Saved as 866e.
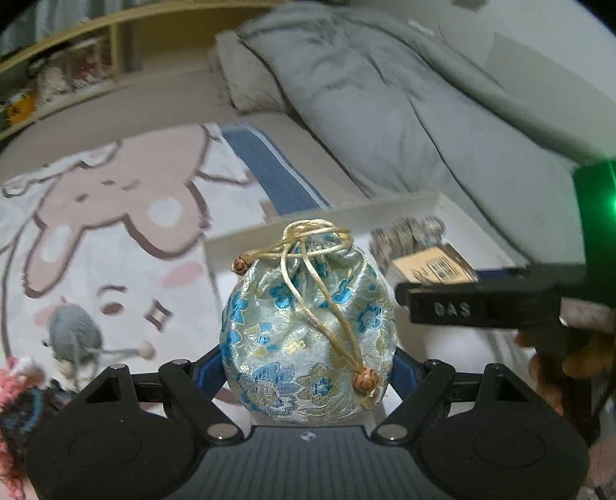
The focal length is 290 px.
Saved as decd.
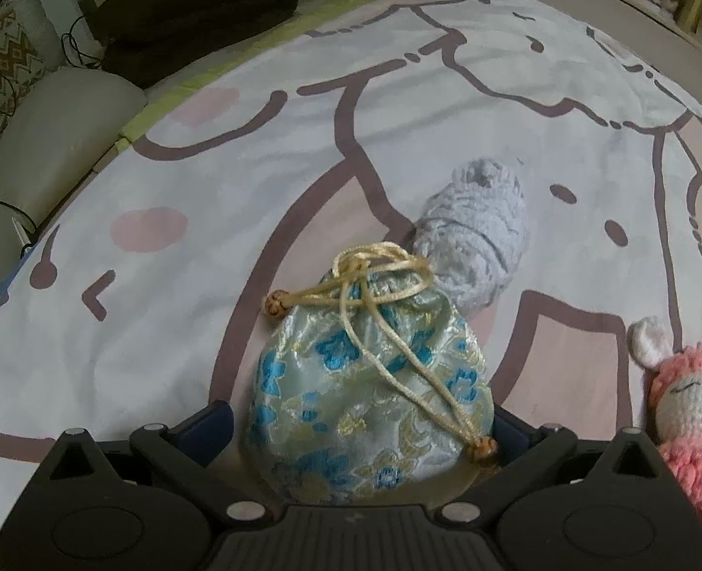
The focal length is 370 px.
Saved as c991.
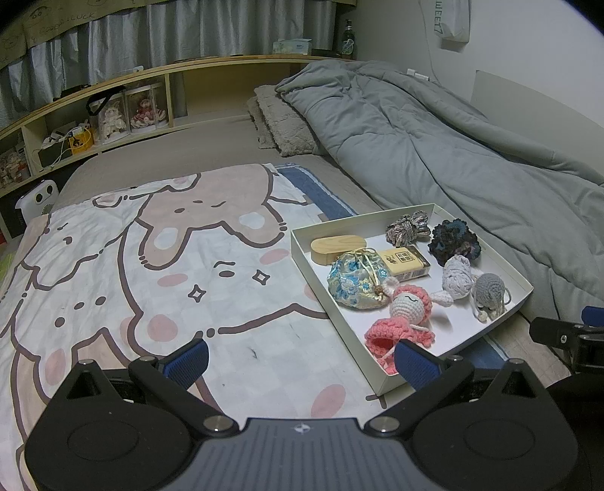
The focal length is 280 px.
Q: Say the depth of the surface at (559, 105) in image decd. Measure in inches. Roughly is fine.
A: 10 inches
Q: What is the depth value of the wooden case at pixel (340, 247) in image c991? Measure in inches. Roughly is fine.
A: 17 inches
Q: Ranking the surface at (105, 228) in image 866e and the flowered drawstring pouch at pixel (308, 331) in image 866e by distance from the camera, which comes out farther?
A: The surface at (105, 228) in image 866e
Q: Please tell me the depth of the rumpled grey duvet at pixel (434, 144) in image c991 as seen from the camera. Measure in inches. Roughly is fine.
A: 23 inches
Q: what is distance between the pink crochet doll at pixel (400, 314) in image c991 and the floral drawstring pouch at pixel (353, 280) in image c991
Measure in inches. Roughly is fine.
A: 3 inches
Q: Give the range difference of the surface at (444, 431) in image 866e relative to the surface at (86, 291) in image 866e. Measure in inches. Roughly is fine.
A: -7 inches
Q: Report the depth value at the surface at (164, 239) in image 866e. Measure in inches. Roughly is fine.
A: 12 inches
